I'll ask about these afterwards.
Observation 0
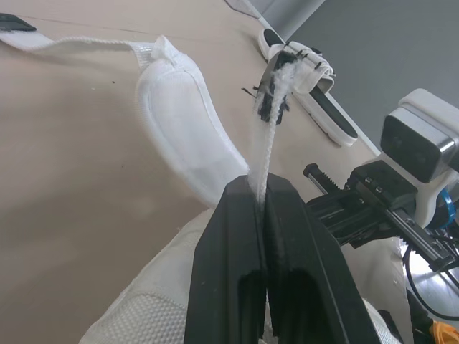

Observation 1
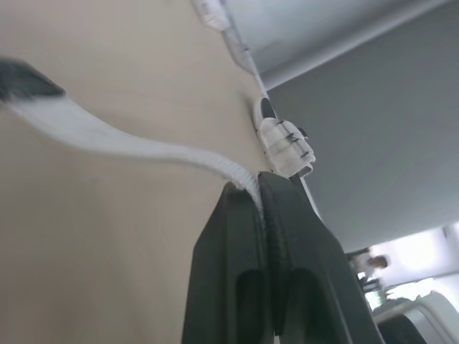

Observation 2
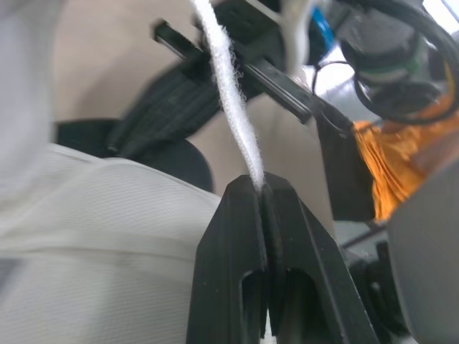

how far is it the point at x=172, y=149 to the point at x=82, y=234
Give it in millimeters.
My estimate is 63 millimeters.
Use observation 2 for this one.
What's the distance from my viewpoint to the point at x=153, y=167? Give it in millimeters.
I'd say 136 millimeters.
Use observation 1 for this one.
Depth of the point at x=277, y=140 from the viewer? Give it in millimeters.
About 478 millimeters from the camera.
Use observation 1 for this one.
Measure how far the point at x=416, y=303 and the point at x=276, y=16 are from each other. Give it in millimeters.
Roughly 943 millimeters.
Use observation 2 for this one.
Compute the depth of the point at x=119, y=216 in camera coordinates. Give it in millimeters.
Its depth is about 108 millimeters.
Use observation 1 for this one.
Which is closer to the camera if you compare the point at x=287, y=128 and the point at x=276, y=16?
The point at x=287, y=128 is the nearer one.
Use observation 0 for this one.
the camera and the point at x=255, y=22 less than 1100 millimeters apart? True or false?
true
